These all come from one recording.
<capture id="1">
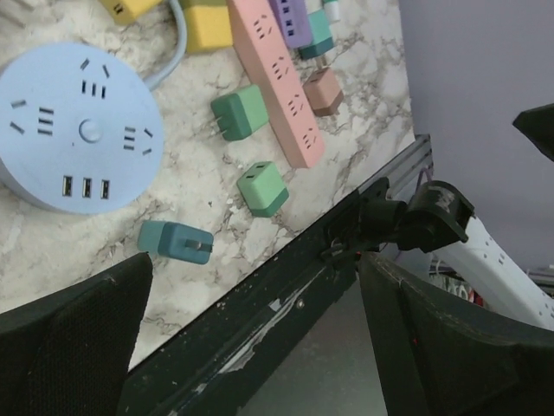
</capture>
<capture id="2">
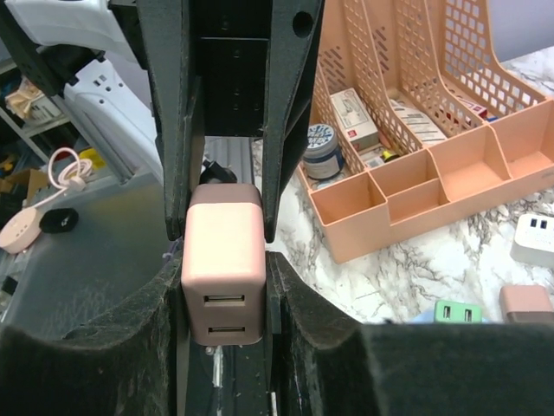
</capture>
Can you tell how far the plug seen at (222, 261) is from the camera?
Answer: About 10.9 cm.
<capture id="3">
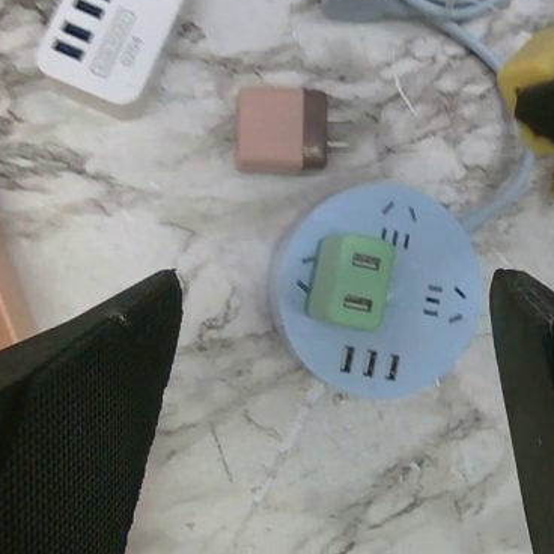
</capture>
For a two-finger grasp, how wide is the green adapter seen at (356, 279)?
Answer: Somewhere near 3.5 cm.
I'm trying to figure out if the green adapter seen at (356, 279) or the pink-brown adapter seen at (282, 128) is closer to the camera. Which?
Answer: Closer: the green adapter
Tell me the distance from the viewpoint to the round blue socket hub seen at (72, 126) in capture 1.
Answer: About 23.1 cm.
